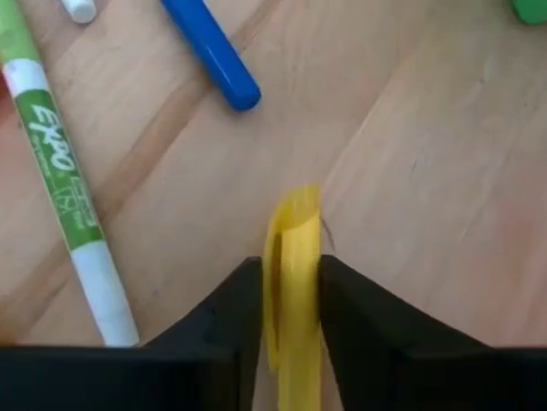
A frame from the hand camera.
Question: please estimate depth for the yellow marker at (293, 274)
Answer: Somewhere near 94 millimetres.

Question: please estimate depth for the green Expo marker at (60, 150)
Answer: Somewhere near 97 millimetres.

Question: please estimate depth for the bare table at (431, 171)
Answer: Somewhere near 116 millimetres.

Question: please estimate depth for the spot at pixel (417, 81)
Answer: Somewhere near 121 millimetres.

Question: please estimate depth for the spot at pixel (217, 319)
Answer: Somewhere near 66 millimetres.

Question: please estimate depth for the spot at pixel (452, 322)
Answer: Somewhere near 109 millimetres.

